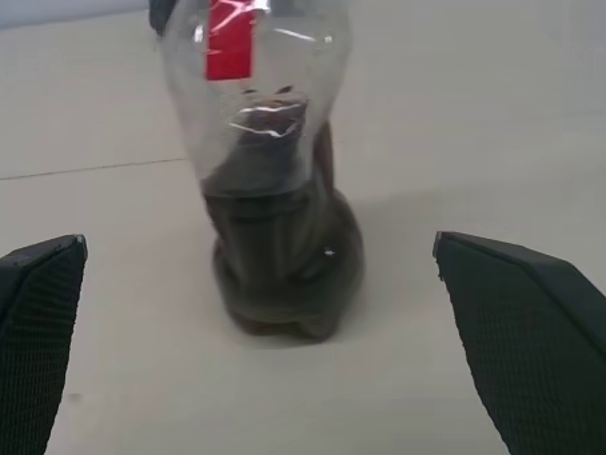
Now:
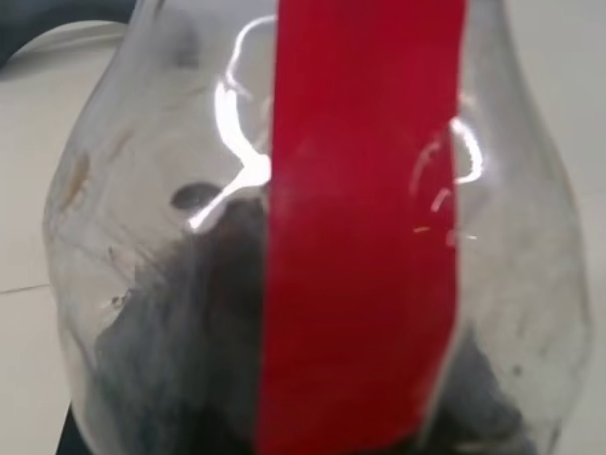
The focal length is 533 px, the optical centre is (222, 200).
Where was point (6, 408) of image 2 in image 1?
[174, 215]
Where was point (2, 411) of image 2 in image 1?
[172, 216]
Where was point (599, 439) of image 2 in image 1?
[561, 247]
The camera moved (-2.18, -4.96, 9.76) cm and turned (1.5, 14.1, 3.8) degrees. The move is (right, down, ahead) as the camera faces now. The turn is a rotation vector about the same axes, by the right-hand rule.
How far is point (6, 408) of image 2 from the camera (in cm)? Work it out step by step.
In image 1: (174, 215)
Lens distortion: small
Corrected for the turn = (174, 215) rotated by (-1.5, -14.1, -3.8) degrees = (38, 238)
Shift in y = 238 - 408 = -170 px
Pixels from centre = 238 - 200 = 38 px
Depth = (focal length * move down - pixels from centre * move ahead) / shift = (533 * (-4.96) - 38 * 9.76) / (-170) = (-2643.68 - 370.88) / (-170) = -3014.56 / (-170) = 17.7 cm
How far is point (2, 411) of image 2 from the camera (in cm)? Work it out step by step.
In image 1: (172, 216)
Lens distortion: small
Corrected for the turn = (172, 216) rotated by (-1.5, -14.1, -3.8) degrees = (35, 239)
Shift in y = 239 - 411 = -172 px
Pixels from centre = 239 - 200 = 39 px
Depth = (focal length * move down - pixels from centre * move ahead) / shift = (533 * (-4.96) - 39 * 9.76) / (-172) = (-2643.68 - 380.64) / (-172) = -3024.32 / (-172) = 17.6 cm
